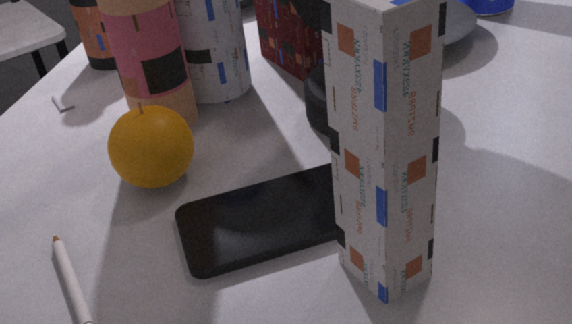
Along the viewing direction, how far away is the phone at column 258, row 222?
[a] 0.797 m
[b] 0.415 m
b
What's the camera depth reading for the hex key at column 60, row 106?
[a] 1.222 m
[b] 0.595 m
b
What's the range from the camera to pixel column 406, row 230?
[a] 0.199 m
[b] 0.331 m
[c] 0.120 m
[d] 0.549 m
b
